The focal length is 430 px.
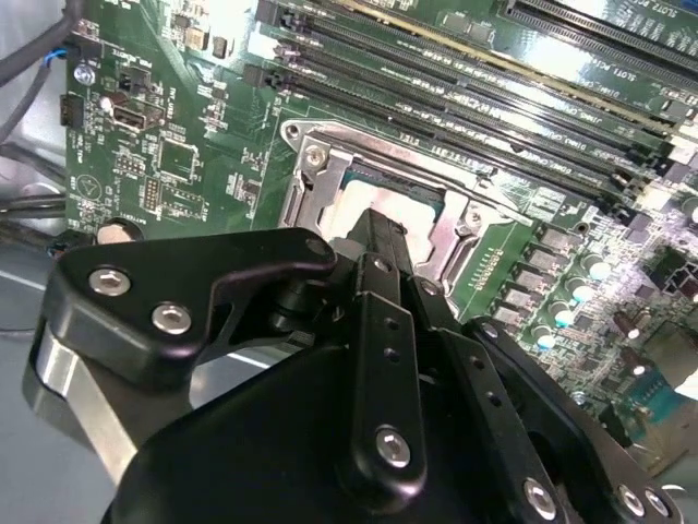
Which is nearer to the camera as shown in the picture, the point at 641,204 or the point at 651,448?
the point at 641,204

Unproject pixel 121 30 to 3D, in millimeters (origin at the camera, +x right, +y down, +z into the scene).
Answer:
(-88, -90, 167)

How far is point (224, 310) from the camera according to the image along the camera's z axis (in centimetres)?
9.2

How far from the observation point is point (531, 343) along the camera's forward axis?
0.212m

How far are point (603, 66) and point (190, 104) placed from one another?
0.158 m

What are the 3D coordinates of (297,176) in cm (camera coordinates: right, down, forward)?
(-2.1, -3.5, 18.0)

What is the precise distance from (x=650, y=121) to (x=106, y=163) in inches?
8.83

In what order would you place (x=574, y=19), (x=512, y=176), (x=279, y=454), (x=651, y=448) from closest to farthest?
(x=279, y=454) < (x=574, y=19) < (x=512, y=176) < (x=651, y=448)

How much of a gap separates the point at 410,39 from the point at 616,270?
132 millimetres

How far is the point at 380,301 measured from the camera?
0.322 ft

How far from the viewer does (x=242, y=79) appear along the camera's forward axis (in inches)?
6.70

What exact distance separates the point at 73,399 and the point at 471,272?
16.4 centimetres

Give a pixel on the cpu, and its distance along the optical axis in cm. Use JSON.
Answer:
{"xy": [384, 204], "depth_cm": 17.9}

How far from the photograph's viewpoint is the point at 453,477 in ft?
0.234

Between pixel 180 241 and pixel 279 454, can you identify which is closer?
pixel 279 454

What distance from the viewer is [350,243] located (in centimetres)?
13.6

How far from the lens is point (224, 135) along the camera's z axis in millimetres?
182

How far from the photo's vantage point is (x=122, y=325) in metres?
0.065
